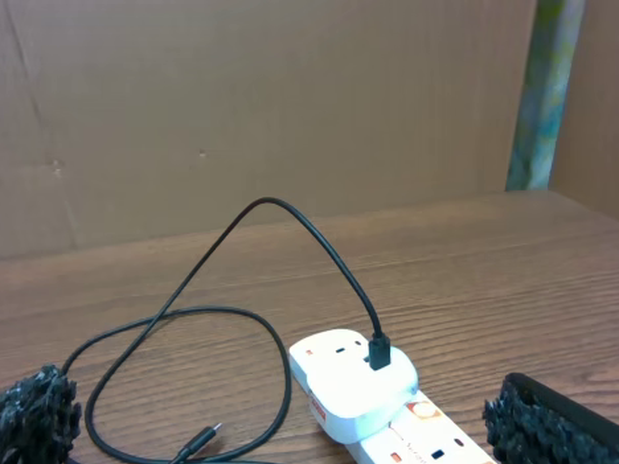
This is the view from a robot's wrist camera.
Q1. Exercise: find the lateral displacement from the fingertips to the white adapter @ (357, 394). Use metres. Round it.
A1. Looks like 0.04 metres to the right.

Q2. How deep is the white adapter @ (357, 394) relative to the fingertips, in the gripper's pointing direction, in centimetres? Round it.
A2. I'd say 13 centimetres.

